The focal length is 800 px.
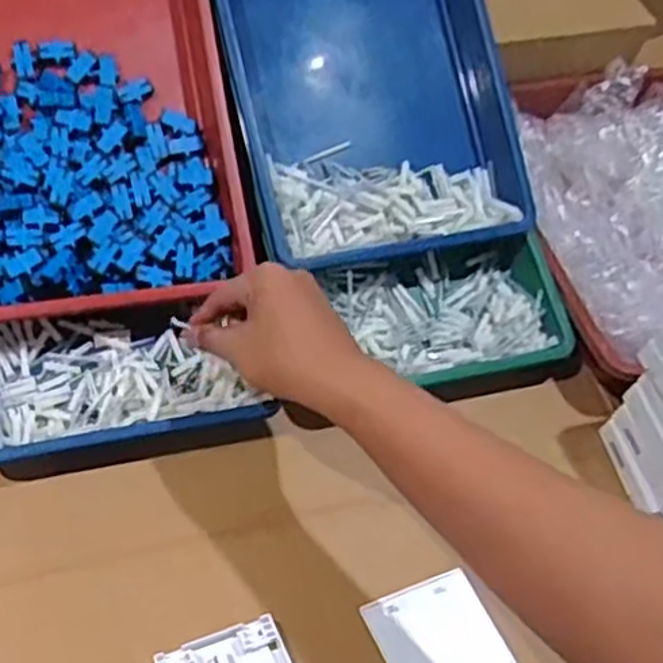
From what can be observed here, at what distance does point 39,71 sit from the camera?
65.2 cm

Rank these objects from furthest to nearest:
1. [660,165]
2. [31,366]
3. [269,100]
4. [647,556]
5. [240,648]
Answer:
1. [660,165]
2. [269,100]
3. [31,366]
4. [240,648]
5. [647,556]

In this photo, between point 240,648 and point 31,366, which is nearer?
point 240,648

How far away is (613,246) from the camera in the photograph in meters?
0.805

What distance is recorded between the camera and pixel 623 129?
84.9 cm

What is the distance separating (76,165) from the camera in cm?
63.4

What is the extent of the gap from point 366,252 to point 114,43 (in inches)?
11.03

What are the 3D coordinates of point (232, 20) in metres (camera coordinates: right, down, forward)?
(-0.086, -0.251, 0.686)

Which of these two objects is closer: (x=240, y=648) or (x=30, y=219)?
(x=240, y=648)

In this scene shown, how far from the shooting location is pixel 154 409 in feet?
1.967

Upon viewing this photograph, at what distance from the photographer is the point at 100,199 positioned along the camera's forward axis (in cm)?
63.1

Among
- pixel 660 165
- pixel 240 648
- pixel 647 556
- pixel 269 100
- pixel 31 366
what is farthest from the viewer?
pixel 660 165

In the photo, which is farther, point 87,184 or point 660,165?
point 660,165

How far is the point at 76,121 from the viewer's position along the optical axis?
0.643 meters

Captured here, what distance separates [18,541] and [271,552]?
18.9 cm

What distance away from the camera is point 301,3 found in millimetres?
751

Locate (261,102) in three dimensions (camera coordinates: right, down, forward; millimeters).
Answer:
(-63, -192, 708)

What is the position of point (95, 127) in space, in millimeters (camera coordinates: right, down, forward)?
(-192, -163, 647)

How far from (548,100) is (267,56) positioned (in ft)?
1.012

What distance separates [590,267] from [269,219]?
30.1 centimetres

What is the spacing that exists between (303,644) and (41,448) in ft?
0.790

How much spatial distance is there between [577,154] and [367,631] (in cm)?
51.5

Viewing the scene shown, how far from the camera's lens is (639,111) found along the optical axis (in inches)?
34.60
